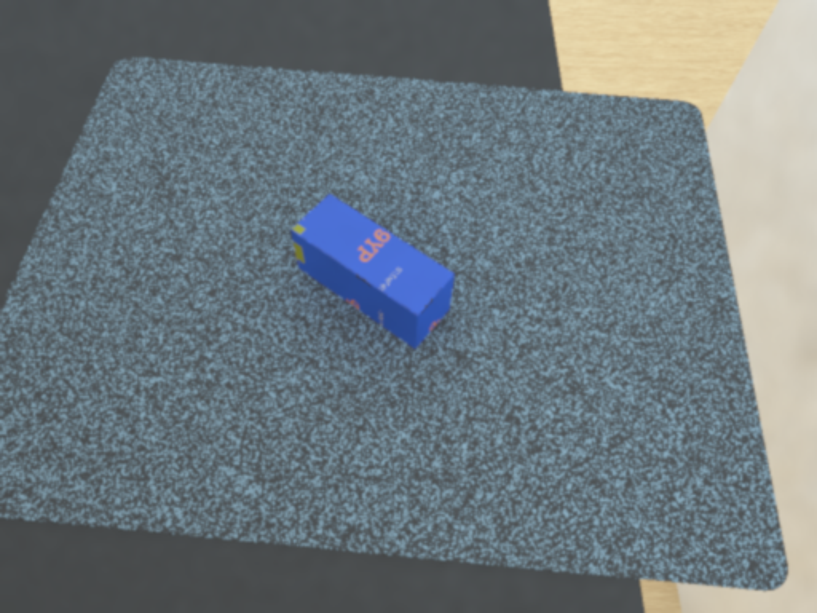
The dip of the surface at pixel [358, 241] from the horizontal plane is 0 degrees.
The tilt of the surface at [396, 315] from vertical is 0 degrees.
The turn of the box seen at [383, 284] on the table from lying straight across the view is 38 degrees.
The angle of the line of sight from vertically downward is 30 degrees.
